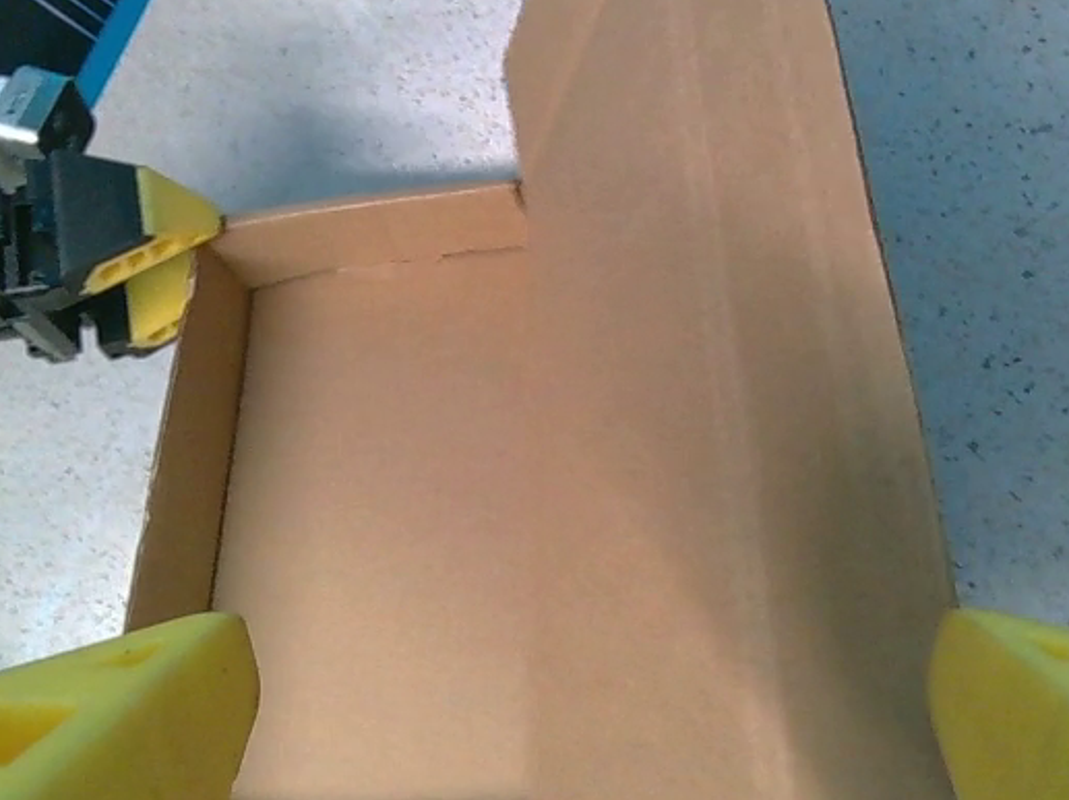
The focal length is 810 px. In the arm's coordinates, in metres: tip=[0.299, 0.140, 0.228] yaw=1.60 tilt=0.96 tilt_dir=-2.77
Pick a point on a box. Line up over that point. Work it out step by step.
Box: pixel (623, 480)
Spot straight below the gripper: (741, 675)
Error right in the picture ≈ -0.039 m
Error up in the picture ≈ 0.049 m
Picture right, in the arm's axes = (cos(yaw), sin(yaw)) = (cos(1.60), sin(1.60)) = (-0.029, 1.000)
Picture up, in the arm's axes = (-sin(yaw), cos(yaw)) = (-1.000, -0.029)
Move = error right * picture right + error up * picture up = -0.039 * (-0.029, 1.000) + 0.049 * (-1.000, -0.029) = (-0.048, -0.040) m
Goal = tip + move = (0.299, 0.140) + (-0.048, -0.040) = (0.251, 0.100) m
Length of the move = sqrt((-0.048)^2 + (-0.040)^2) = 0.062 m
Lined up to begin with (within 0.02 m)? 0.062 >= 0.02, so no
